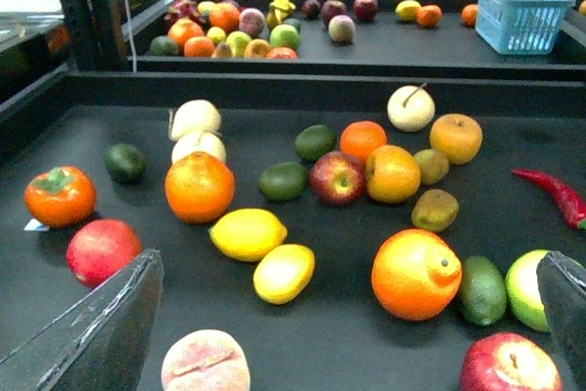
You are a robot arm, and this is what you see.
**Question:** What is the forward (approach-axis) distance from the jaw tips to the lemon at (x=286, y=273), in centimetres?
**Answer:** 33 centimetres

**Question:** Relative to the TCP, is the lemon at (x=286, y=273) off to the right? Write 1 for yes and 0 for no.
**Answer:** 0

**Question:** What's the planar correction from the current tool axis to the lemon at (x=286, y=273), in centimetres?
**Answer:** 4 centimetres to the left, 31 centimetres down

